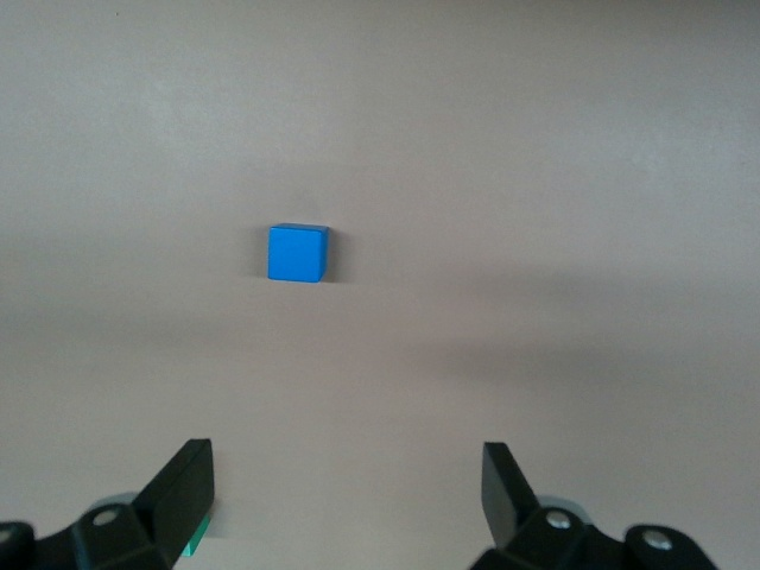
Tell me the horizontal and vertical moves to align the end effector with the blue block at [297, 244]. Roughly is fine. -> 7 cm to the left and 7 cm up should do it.
How far is the blue block at [297, 244] in front of your fingers, counting only the gripper's forward direction? Roughly is fine. -> The blue block at [297, 244]: 27 cm.
